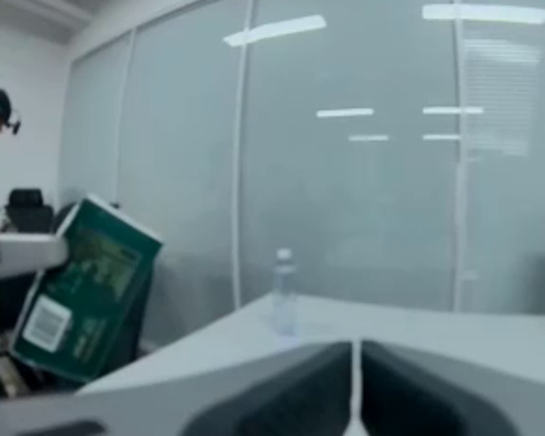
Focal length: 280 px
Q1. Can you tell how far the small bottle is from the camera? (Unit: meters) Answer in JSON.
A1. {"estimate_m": 0.743}

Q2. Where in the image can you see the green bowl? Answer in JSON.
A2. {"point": null}

